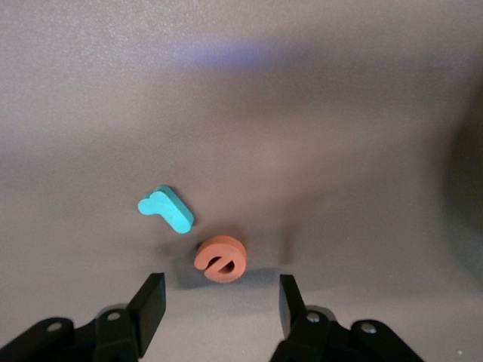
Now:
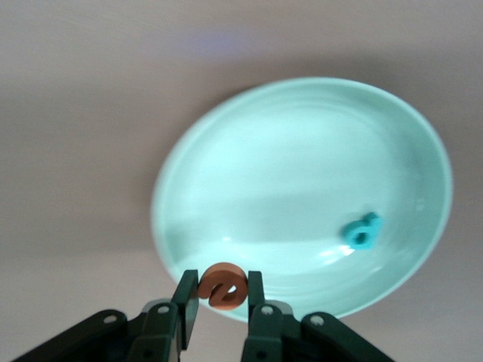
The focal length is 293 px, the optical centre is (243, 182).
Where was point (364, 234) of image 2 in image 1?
out of view
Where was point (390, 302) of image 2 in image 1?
out of view
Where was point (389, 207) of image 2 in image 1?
out of view
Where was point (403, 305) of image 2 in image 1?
out of view
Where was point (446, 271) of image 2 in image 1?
out of view
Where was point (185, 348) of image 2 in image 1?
on the gripper
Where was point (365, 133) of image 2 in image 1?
out of view
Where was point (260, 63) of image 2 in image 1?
out of view
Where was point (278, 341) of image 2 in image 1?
on the gripper
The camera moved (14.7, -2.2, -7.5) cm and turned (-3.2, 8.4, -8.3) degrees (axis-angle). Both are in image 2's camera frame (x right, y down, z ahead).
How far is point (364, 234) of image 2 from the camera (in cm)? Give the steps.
In image 1: out of view, so can't triangulate
Estimated depth: about 22.8 cm
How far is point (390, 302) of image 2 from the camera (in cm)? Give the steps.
In image 1: out of view, so can't triangulate
Estimated depth: about 27.3 cm
